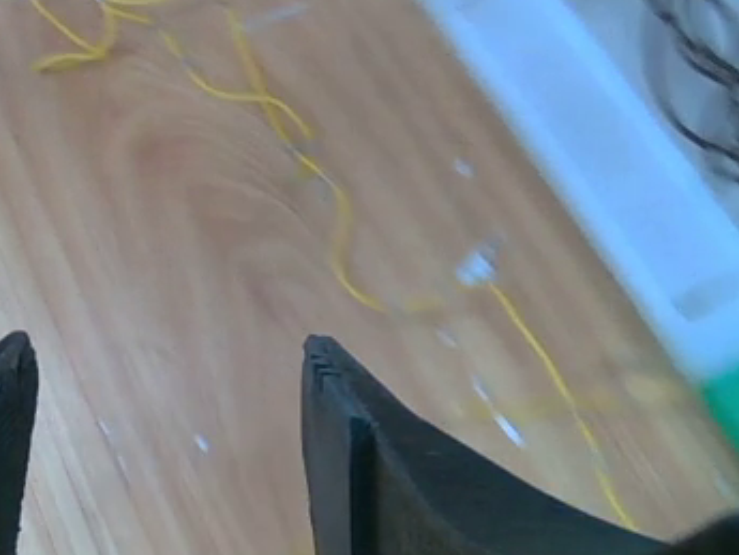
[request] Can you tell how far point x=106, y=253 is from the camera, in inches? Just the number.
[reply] 9.8
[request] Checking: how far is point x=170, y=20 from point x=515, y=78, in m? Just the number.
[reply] 0.103
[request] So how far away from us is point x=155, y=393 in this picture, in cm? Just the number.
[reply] 24.2
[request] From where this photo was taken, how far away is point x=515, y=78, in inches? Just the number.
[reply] 9.0
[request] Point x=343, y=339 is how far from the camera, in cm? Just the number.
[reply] 24.8
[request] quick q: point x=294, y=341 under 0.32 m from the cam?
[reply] Yep
